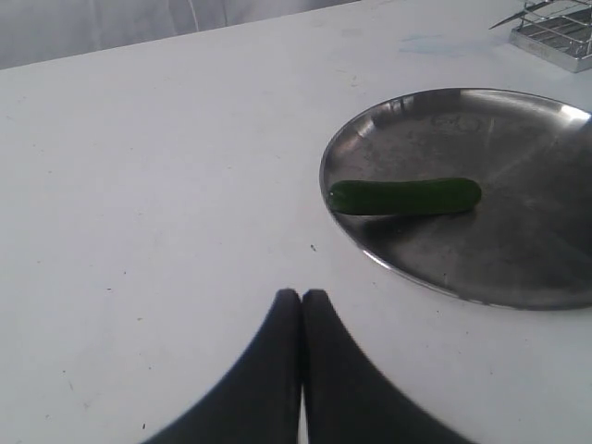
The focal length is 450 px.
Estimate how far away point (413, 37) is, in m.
0.604
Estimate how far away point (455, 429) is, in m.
0.212
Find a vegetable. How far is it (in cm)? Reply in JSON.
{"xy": [406, 196], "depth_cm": 31.7}
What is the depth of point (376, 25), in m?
0.653
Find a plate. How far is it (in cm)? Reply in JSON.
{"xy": [518, 240], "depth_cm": 30.2}
